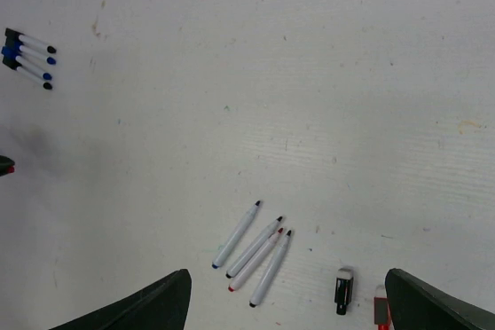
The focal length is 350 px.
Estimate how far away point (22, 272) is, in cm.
52.2
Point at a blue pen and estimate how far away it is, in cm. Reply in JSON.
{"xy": [32, 67], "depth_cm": 48.9}
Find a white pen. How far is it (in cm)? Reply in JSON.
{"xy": [277, 260], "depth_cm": 33.7}
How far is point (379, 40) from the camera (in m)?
0.30
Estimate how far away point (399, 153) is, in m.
0.29
